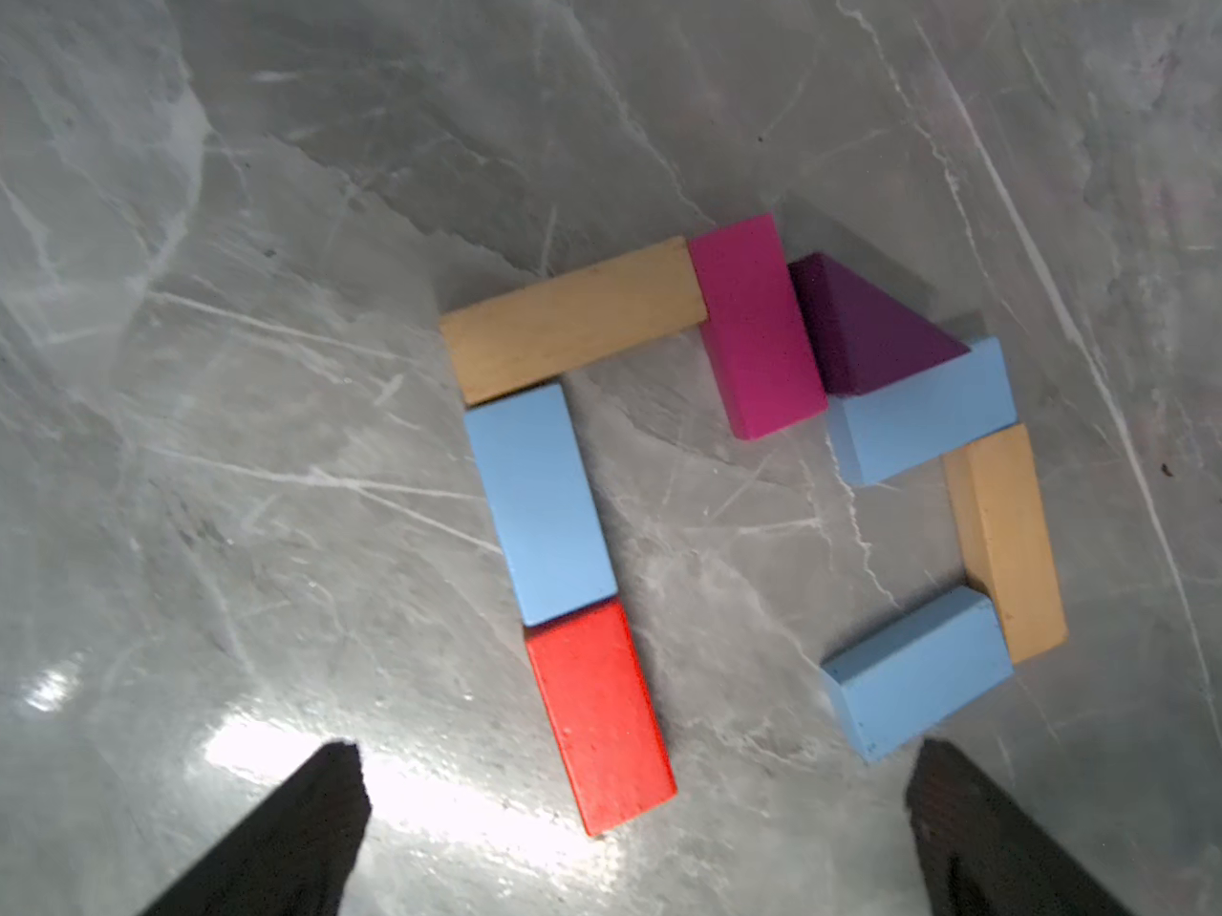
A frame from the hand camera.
Point to a loose light blue block, then give the depth in cm.
920,671, 21.3 centimeters
At which pixel can you see a wooden block, and how far away, in cm?
578,319, 18.6 centimeters
Can you see a purple wedge? True or false?
true
How long is the red block seen at 598,712 from one end to the other?
~6.1 centimeters
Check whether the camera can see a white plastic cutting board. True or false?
false
